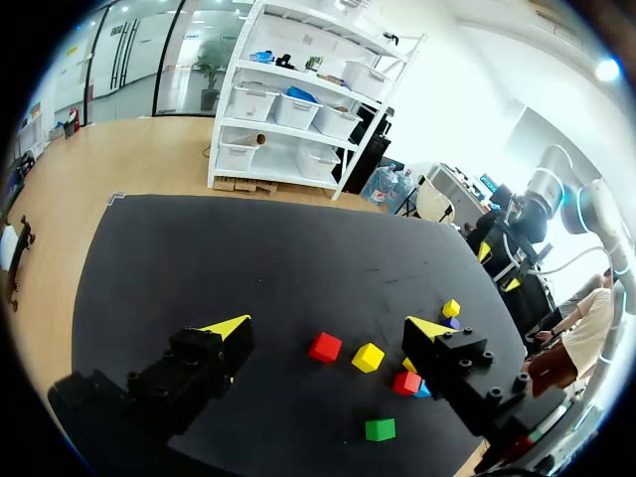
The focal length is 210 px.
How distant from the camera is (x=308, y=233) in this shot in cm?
41.7

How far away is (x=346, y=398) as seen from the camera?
0.228 meters

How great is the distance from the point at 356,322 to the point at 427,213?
1.613m

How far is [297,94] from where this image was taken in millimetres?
1273

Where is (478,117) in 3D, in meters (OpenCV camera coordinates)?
(2.351, -1.954, 2.178)

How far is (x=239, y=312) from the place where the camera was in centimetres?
25.6

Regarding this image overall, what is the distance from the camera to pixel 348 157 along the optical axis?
1.840m

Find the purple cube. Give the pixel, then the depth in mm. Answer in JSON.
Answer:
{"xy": [455, 323], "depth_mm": 368}

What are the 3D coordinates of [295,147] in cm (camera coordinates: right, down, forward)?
(-31.4, -94.0, 189.4)

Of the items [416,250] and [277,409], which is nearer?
[277,409]

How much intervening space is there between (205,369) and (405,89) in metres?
2.744

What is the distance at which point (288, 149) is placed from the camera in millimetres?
1890

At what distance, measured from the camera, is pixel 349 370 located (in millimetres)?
261

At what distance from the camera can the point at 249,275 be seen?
0.301 metres

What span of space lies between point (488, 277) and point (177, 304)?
3.252 feet

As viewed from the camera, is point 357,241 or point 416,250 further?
point 416,250

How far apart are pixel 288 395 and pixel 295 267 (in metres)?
0.203

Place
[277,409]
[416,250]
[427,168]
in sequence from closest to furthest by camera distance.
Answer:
[277,409], [416,250], [427,168]
